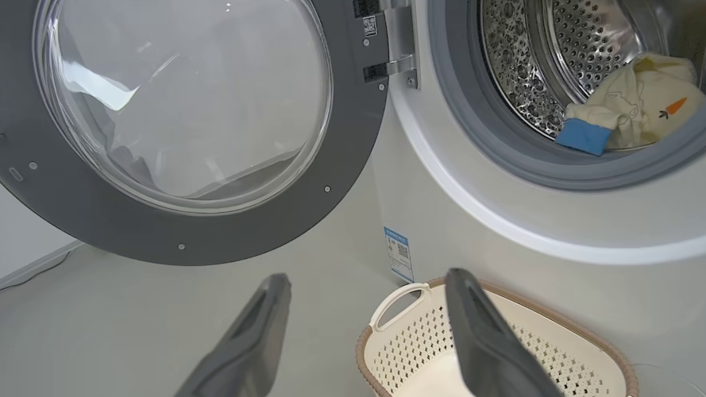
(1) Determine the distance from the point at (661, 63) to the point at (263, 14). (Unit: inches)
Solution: Roughly 18.4 in.
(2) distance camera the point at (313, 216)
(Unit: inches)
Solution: 21.0 in, roughly.
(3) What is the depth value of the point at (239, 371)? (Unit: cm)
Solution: That's 6.8 cm.
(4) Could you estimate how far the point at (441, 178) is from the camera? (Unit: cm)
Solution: Estimated at 53.8 cm.
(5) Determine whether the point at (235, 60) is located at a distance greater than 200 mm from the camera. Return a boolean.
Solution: True
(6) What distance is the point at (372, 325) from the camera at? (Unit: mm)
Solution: I'd estimate 488 mm.
